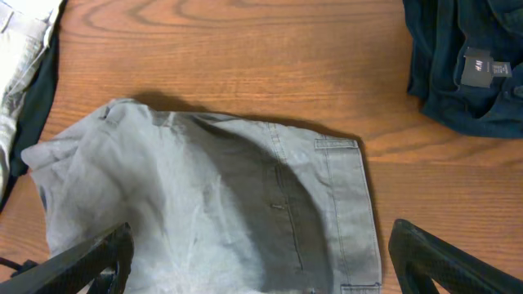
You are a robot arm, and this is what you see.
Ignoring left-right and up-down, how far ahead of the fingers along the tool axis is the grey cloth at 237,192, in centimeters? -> Something like 15 centimeters.
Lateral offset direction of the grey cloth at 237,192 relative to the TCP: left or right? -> Left.
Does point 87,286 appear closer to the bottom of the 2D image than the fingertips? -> Yes.
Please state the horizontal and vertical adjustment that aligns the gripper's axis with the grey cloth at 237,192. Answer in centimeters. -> Move the gripper 2 centimeters left and 8 centimeters down.
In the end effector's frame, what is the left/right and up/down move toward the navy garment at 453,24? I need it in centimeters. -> It's 20 centimeters right and 7 centimeters up.
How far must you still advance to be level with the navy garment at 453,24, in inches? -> Still 9 inches.
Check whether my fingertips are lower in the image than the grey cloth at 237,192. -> Yes.
